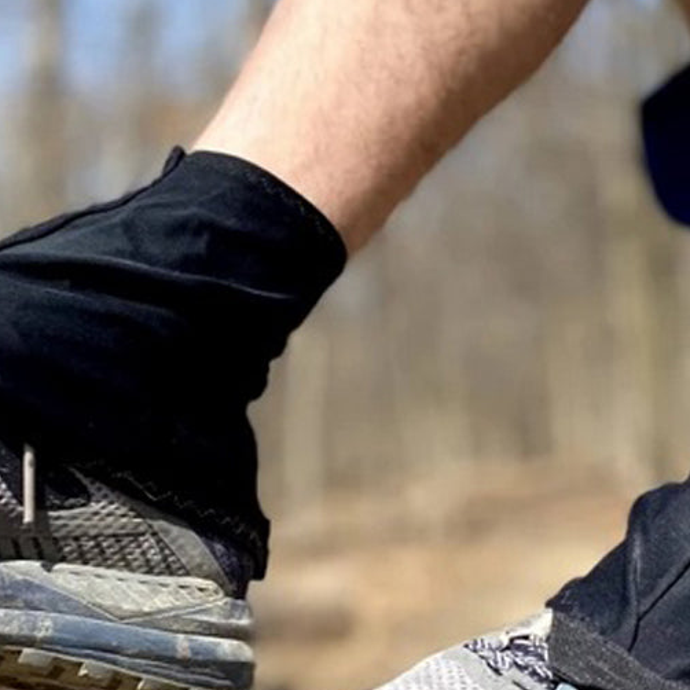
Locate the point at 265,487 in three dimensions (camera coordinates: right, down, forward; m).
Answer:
(-0.96, 1.73, 19.95)

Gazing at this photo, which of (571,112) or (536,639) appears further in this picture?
(571,112)

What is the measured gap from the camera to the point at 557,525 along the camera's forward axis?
39.0 feet

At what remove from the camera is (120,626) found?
113 centimetres

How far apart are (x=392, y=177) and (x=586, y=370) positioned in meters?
29.0

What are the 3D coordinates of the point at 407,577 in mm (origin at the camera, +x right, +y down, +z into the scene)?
(359, 1336, 9351)

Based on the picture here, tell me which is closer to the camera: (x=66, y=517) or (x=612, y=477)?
(x=66, y=517)

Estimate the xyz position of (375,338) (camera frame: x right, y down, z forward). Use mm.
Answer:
(670, -127, 35455)

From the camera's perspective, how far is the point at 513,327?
36.0 m

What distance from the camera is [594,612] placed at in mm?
1041

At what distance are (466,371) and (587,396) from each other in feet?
20.4

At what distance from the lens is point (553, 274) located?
100 ft

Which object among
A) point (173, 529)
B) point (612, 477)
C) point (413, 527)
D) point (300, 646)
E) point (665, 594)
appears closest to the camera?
point (665, 594)

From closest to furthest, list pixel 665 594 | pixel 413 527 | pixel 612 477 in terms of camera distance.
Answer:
pixel 665 594 → pixel 413 527 → pixel 612 477

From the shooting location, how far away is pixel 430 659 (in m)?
1.08

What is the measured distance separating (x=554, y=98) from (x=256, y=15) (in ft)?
22.7

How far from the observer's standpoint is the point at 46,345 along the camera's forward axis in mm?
1121

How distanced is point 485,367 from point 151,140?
2468 centimetres

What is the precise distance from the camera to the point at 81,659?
1118 mm

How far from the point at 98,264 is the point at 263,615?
18.6ft

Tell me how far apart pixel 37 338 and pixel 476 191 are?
1100 inches

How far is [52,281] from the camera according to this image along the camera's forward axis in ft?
3.75

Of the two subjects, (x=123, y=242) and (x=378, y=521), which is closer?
(x=123, y=242)
